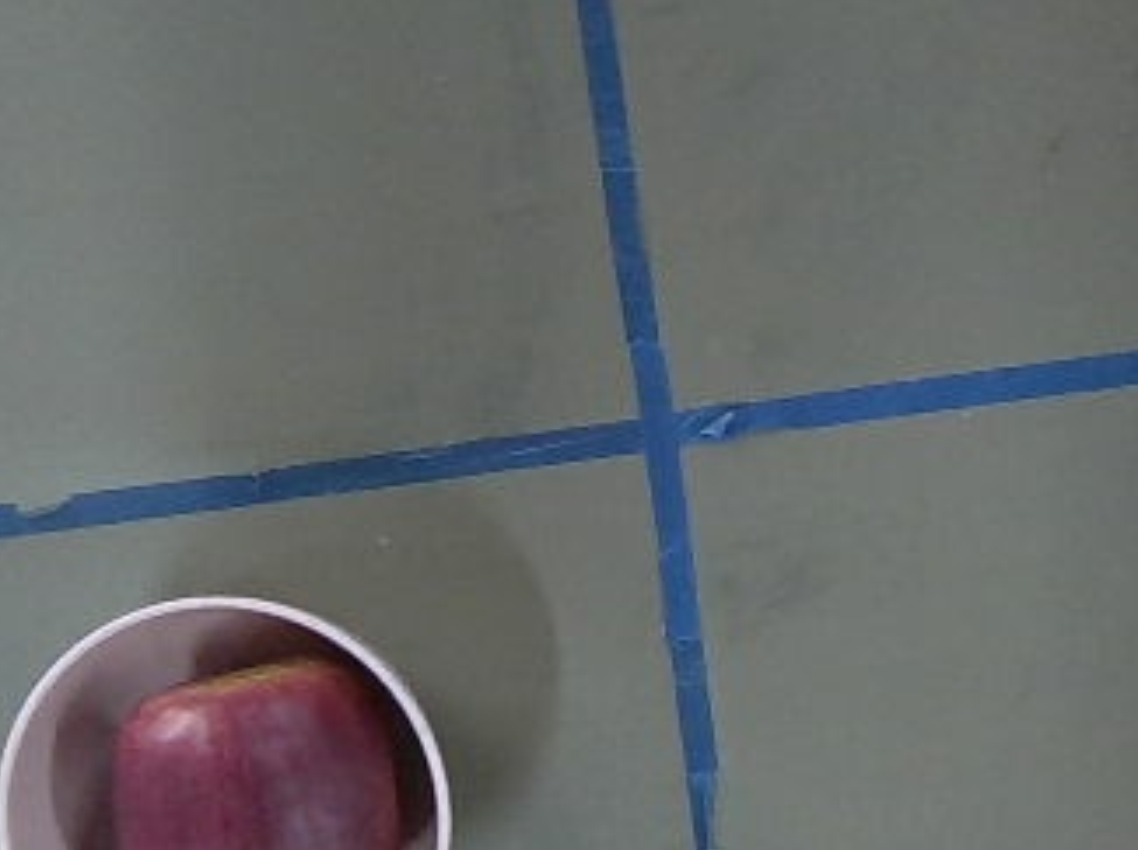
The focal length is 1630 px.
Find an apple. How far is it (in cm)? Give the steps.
Location: (260, 802)
Edges: (117, 831), (398, 771)
Span in the image = √((398 - 117)² + (831 - 771)²) = 287 px
Real span ≈ 7.3 cm
Depth = focal length · real span / span in the image = 1630 · 7.3 / 287 = 41.5 cm
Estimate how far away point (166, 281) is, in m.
0.47
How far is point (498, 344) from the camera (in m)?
0.47
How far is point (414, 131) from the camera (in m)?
0.46
